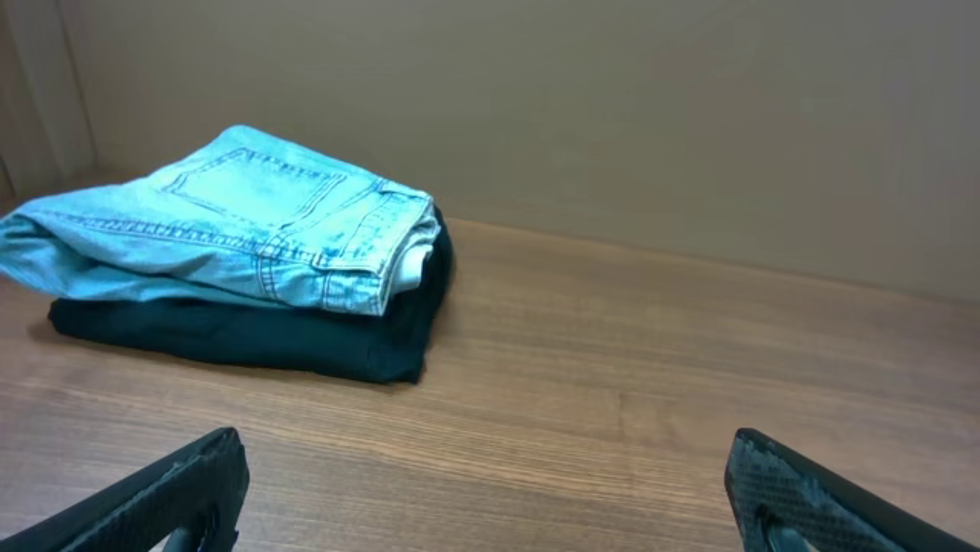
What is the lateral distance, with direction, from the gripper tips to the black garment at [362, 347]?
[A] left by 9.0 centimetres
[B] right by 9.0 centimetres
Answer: [A] left by 9.0 centimetres
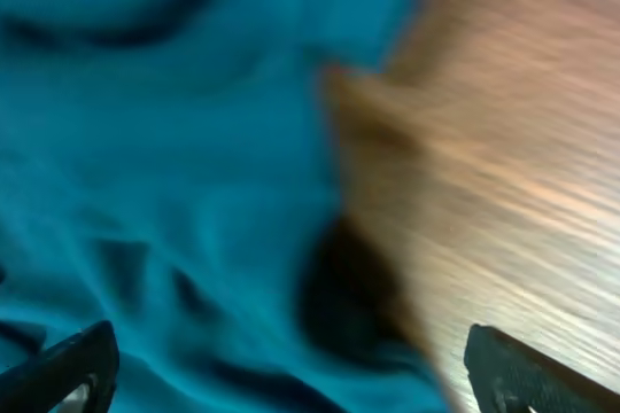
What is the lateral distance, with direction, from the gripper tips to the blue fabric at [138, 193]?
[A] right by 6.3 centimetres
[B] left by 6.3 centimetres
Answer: [B] left by 6.3 centimetres
